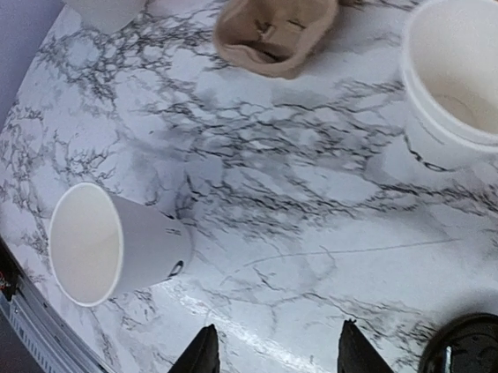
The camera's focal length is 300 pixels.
(1) Looking at the image, does the black lid located at column 472, row 360 sit to the right of the end effector?
(a) No (b) Yes
Solution: (b) Yes
(2) Is the brown pulp cup carrier less than 54 cm from where the fingers end?
(a) Yes (b) No
Solution: (a) Yes
(3) in the cam frame, jaws up or down toward the black lid located at column 472, row 360
(a) up (b) down
Solution: (b) down
